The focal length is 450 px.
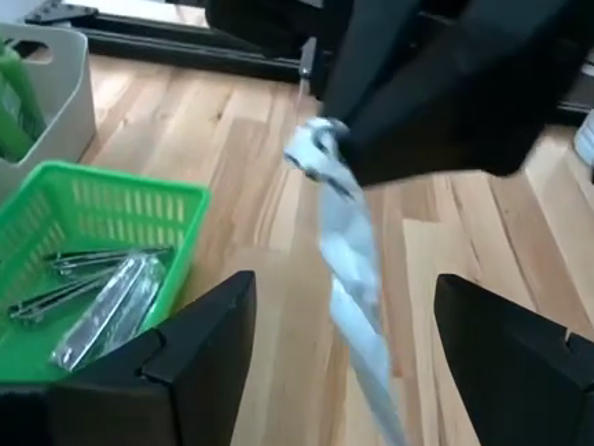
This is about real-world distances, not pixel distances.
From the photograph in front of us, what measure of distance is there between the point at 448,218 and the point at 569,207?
0.127 meters

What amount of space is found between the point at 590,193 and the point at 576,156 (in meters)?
0.068

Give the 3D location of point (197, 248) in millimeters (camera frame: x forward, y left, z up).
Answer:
(328, 72, -19)

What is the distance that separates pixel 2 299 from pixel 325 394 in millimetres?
193

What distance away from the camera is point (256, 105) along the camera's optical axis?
1.571 feet

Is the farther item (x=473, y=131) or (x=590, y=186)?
(x=590, y=186)

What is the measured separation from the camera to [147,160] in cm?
39.4

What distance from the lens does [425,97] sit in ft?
0.286

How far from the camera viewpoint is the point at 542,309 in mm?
317

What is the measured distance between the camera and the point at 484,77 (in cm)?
9.7

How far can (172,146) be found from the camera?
41.1 cm

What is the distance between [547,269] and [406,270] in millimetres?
119

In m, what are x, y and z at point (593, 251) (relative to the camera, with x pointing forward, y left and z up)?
(0.367, -0.251, -0.024)

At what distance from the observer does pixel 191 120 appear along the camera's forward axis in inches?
17.58

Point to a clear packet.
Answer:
(345, 269)

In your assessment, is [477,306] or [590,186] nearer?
[477,306]

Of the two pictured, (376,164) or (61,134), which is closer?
(376,164)

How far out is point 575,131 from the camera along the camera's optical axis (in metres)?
0.512
